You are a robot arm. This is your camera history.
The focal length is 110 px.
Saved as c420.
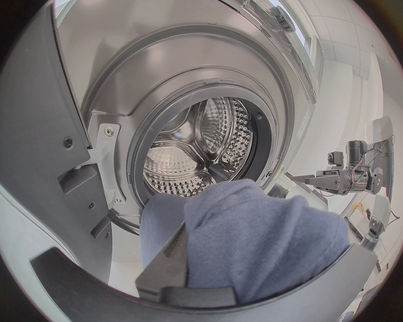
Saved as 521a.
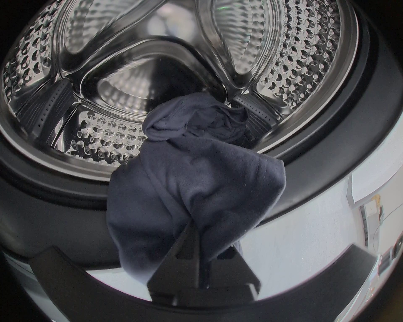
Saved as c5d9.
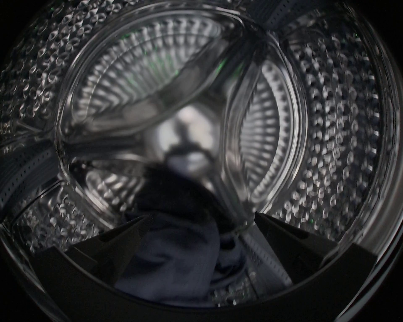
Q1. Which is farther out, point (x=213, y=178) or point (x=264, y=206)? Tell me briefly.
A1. Point (x=264, y=206) sits farther back.

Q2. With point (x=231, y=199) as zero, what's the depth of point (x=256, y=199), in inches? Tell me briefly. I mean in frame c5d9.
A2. Point (x=256, y=199) sits 1.3 in further back.

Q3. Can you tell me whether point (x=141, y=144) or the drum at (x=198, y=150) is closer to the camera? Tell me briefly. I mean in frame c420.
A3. Point (x=141, y=144) is in front.

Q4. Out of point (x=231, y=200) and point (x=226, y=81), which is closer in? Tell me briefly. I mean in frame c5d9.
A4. Point (x=226, y=81), by the look of it.

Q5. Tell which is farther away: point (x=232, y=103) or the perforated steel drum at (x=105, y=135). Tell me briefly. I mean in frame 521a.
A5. Point (x=232, y=103) is more distant.

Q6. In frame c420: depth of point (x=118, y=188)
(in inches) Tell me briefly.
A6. The camera is 5.3 in from point (x=118, y=188).

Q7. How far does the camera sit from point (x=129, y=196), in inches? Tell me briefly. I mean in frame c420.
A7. Its depth is about 6.0 in.

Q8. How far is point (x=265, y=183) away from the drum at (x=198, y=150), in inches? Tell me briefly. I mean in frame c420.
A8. Roughly 12.3 in.

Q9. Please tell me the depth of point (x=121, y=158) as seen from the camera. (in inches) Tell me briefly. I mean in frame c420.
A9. It's about 4.6 in away.

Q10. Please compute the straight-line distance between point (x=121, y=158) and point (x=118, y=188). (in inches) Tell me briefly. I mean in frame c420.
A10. Close to 2.1 in.

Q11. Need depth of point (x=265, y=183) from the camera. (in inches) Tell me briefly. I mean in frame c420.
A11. 13.0 in or so.

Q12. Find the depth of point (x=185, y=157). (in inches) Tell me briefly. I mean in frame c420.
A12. 19.8 in, roughly.

